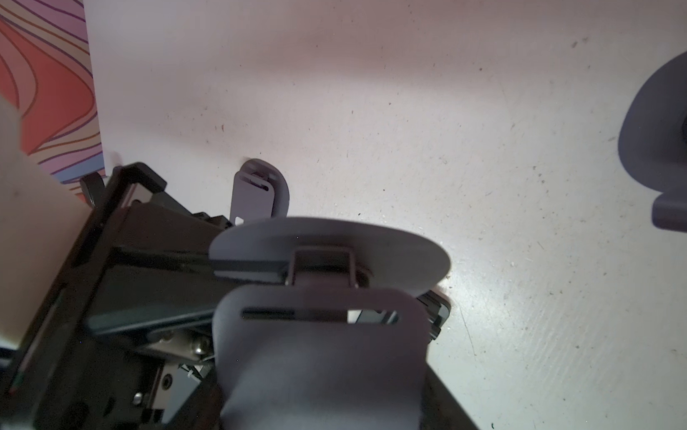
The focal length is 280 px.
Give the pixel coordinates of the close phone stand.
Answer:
(317, 365)

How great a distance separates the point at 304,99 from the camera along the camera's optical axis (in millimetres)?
290

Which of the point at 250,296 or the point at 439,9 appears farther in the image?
the point at 439,9

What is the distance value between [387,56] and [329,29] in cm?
6.3

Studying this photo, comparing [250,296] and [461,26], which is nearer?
[250,296]

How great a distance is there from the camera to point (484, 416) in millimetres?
291

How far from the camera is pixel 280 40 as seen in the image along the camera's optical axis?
0.285m

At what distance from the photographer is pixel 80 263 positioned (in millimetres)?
97

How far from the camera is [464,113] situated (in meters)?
0.235

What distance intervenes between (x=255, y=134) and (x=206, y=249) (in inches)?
10.15

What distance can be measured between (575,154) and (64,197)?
0.968 ft

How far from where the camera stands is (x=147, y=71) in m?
0.384

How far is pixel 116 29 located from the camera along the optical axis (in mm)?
391

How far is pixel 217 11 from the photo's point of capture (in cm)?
30.9

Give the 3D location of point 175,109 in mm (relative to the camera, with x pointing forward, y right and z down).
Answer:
(377, -238, -139)

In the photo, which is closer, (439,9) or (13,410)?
(13,410)

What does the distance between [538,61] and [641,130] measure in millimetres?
75

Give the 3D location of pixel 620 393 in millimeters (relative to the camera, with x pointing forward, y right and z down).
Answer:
(239, 216, 130)
